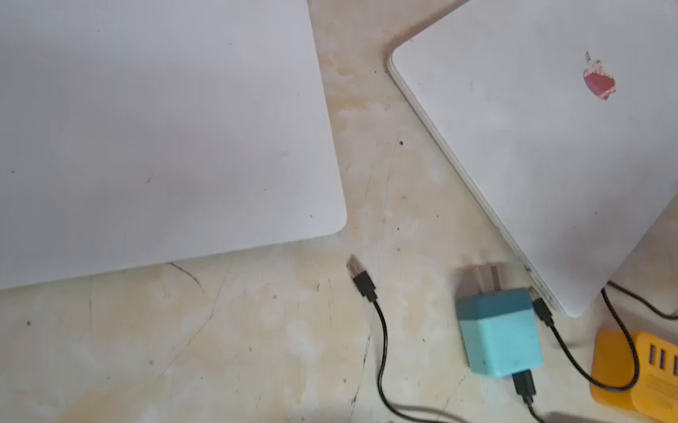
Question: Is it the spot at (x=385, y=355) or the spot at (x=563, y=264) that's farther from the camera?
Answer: I'd go with the spot at (x=563, y=264).

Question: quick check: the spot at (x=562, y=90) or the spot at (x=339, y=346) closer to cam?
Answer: That's the spot at (x=339, y=346).

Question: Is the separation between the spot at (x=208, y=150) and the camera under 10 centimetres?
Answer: No.

